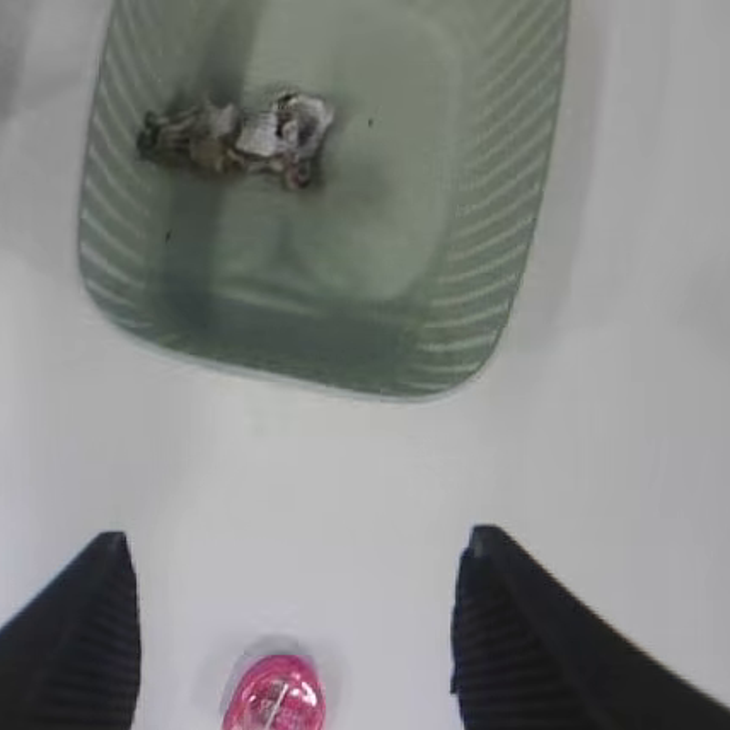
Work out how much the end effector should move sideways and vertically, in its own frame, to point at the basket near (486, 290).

The in-plane displacement from the gripper axis to the basket near (486, 290) amounts to 75 millimeters right and 25 millimeters down.

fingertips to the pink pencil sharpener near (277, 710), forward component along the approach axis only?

In the pointing direction, the distance still to close between the jaws and the pink pencil sharpener near (277, 710) is 151 millimeters.

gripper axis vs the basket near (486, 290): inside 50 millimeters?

no

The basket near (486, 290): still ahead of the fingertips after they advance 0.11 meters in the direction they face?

yes

